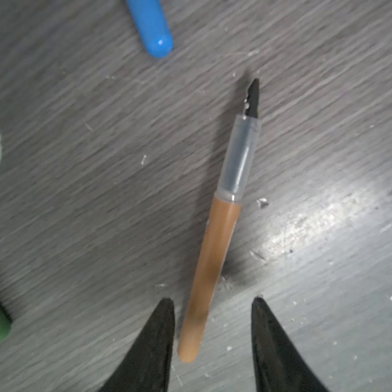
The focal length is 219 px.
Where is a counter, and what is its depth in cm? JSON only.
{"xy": [364, 204], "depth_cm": 9.7}
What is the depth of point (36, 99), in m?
0.085
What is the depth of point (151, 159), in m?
0.091
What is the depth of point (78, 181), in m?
0.093
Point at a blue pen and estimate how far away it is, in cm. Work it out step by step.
Location: (153, 31)
Opposite edges: (138, 31), (165, 20)
Apparent size = sqrt((165 - 138)^2 + (31 - 20)^2) = 29 px
True size: about 1.0 cm
Depth = focal length * true size / apparent size = 219 * 1.0 / 29 = 7.6 cm
